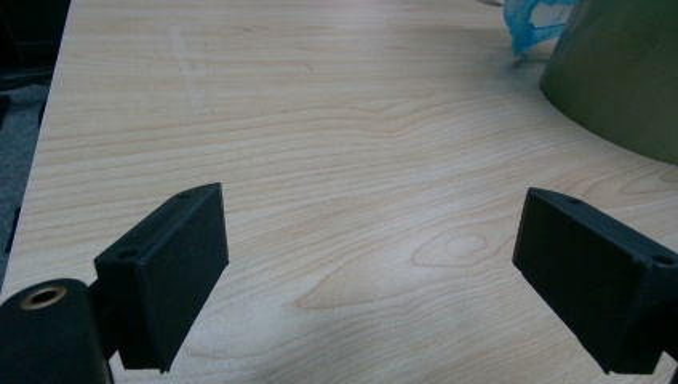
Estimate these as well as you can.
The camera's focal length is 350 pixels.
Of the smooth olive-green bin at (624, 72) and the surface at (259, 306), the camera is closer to the surface at (259, 306).
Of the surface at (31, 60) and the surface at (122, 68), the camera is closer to the surface at (122, 68).
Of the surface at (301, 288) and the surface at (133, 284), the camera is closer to the surface at (133, 284).
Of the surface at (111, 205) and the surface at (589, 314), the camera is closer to the surface at (589, 314).
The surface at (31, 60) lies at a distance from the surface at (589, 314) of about 159.2 cm.
